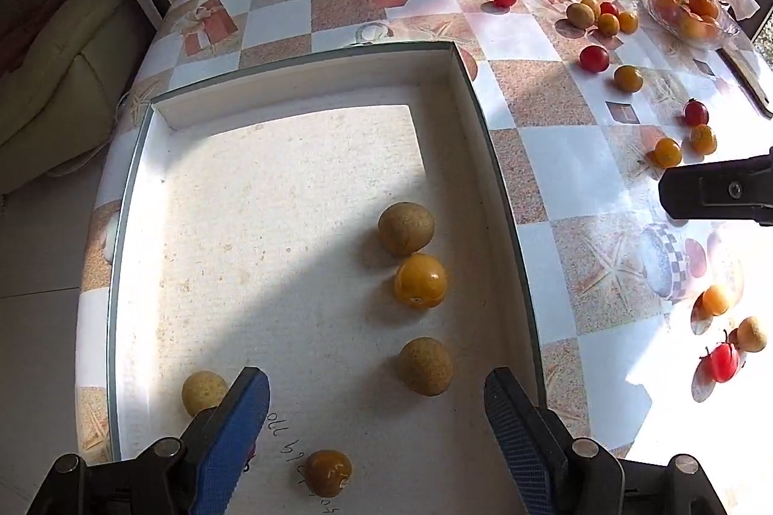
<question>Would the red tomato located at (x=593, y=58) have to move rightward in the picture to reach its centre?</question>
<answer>no</answer>
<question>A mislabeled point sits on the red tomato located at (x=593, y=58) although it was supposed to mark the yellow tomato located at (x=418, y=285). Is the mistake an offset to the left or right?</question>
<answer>right</answer>
